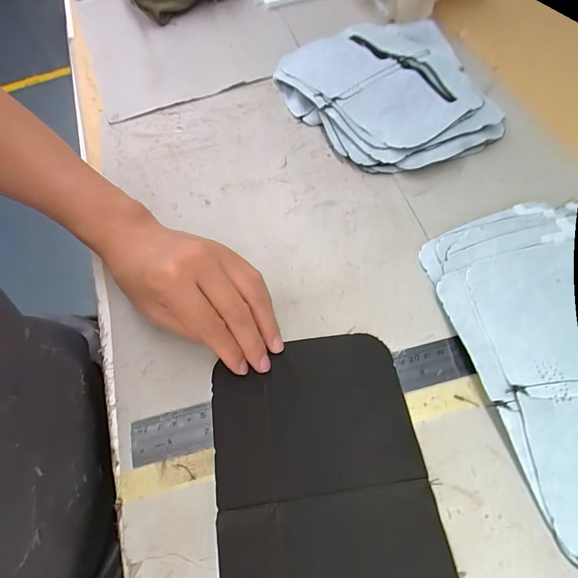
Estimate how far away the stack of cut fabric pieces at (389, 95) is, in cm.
38.0
